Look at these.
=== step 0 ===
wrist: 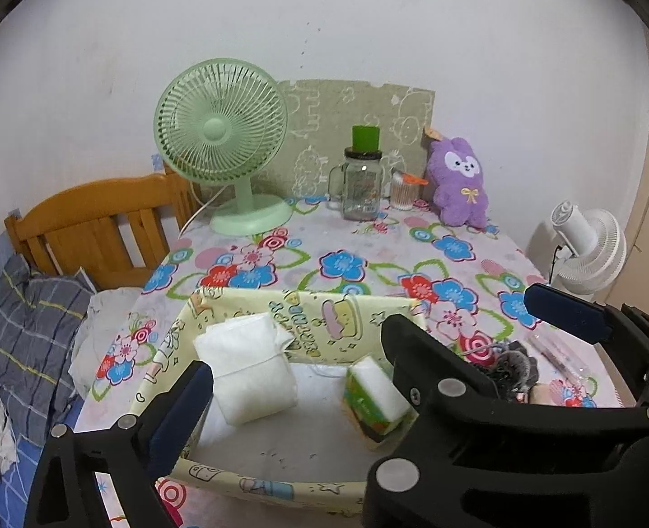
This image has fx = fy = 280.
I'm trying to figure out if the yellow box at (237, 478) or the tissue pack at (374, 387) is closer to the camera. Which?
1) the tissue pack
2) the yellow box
2)
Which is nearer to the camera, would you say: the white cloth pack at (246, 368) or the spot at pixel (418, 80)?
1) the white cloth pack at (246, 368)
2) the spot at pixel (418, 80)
1)
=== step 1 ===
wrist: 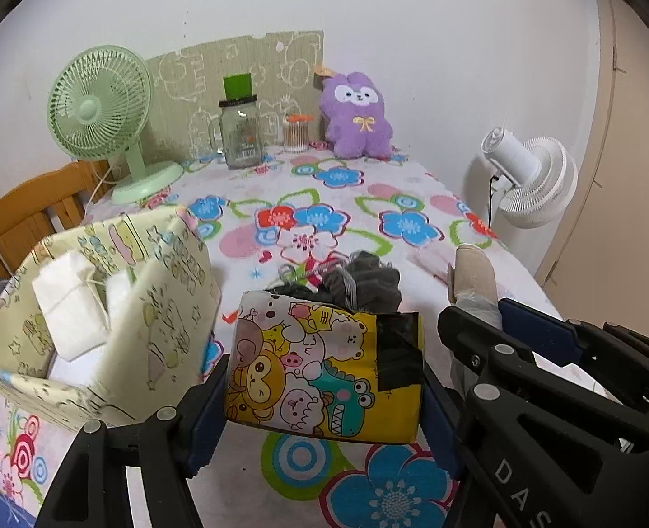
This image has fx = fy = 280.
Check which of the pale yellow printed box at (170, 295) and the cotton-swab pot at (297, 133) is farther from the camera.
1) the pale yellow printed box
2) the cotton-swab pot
2)
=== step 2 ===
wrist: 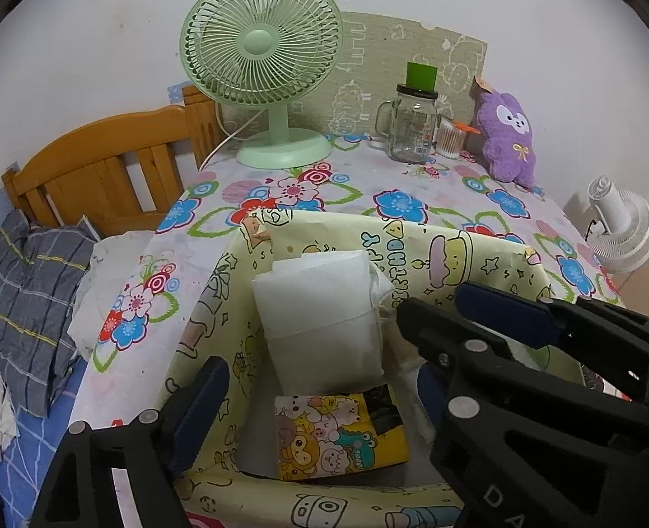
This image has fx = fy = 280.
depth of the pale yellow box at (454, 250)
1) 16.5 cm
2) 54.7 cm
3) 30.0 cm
1)
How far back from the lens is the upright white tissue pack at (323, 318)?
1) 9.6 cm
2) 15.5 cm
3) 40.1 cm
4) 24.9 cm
2)
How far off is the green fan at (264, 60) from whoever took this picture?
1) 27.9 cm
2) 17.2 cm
1)
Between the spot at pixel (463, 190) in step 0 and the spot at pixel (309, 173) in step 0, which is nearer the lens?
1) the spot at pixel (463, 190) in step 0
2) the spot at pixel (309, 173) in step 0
1)
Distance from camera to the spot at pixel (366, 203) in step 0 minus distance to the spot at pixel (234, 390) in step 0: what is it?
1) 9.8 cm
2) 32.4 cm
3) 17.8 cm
2)
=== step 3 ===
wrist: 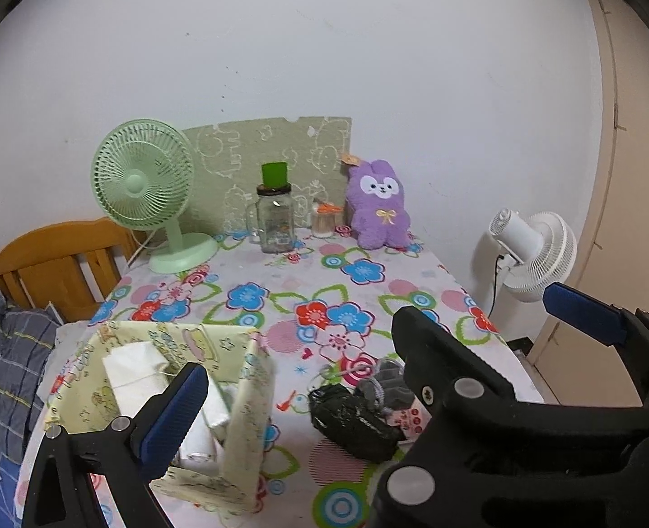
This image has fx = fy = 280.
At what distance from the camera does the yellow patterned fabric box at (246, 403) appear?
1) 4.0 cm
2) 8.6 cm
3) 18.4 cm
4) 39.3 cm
3)
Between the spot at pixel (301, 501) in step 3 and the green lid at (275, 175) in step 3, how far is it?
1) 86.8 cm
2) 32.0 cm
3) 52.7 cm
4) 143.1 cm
3)
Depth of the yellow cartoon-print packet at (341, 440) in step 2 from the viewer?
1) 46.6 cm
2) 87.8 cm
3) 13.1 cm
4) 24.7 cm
3)
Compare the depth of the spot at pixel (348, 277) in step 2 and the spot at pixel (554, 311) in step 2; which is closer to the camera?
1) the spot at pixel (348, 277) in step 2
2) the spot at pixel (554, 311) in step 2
2)
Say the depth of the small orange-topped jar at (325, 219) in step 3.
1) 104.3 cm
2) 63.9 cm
2)
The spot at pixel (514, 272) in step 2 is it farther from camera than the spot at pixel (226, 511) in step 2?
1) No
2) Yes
2)
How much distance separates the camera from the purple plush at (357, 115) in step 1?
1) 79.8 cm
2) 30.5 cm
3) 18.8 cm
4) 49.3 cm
4)
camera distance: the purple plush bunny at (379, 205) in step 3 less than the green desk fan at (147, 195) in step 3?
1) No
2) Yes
1)
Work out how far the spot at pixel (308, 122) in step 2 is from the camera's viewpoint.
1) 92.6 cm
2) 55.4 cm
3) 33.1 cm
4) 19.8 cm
2)
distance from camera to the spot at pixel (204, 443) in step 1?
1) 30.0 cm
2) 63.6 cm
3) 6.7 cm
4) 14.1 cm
3)
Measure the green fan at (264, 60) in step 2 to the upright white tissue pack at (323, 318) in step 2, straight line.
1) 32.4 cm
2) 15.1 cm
1)
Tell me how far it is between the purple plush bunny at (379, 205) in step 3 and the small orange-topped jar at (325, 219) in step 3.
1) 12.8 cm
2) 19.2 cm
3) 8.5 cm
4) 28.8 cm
1)
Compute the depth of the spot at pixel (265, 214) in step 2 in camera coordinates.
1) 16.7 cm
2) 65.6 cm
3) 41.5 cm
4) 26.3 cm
1)
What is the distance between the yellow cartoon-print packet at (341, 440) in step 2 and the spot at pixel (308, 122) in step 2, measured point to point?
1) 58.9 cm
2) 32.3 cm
1)
